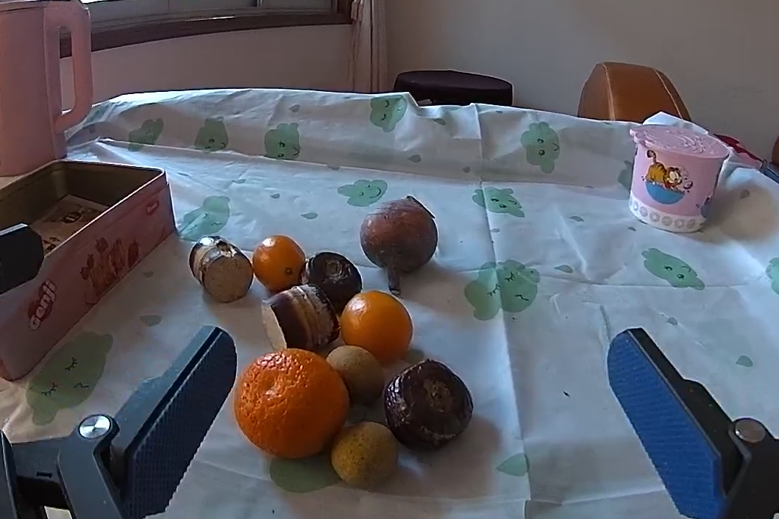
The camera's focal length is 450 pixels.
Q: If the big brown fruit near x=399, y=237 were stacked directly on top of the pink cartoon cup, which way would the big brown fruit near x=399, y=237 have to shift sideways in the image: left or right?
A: right
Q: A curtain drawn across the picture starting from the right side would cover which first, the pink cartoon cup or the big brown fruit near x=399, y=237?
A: the pink cartoon cup
